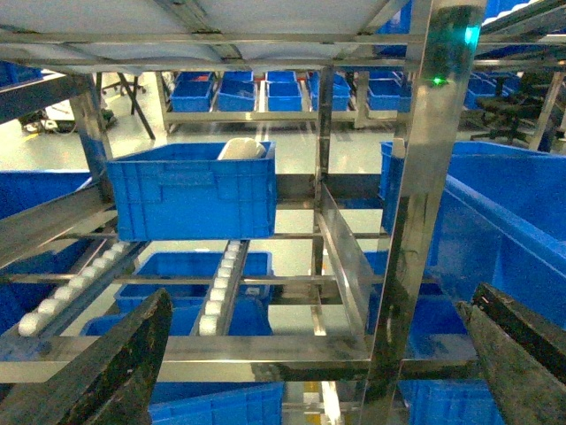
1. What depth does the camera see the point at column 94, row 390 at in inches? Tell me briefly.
Around 2.6 inches.
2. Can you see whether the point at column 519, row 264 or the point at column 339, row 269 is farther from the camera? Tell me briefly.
the point at column 339, row 269
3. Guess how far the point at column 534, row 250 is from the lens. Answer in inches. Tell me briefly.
Estimated at 12.0 inches.
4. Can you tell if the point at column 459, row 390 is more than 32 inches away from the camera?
nope
